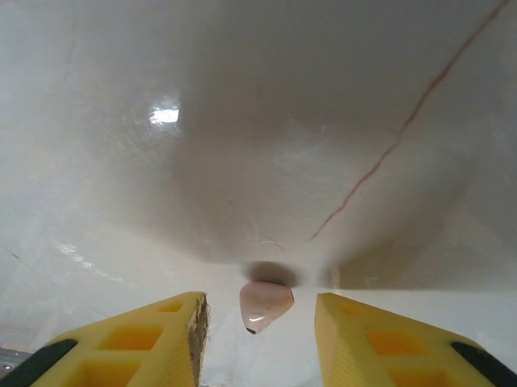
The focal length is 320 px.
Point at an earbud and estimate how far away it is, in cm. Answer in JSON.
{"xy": [264, 300], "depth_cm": 9.0}
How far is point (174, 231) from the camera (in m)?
0.090
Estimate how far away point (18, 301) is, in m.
0.180
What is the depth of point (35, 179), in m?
0.084
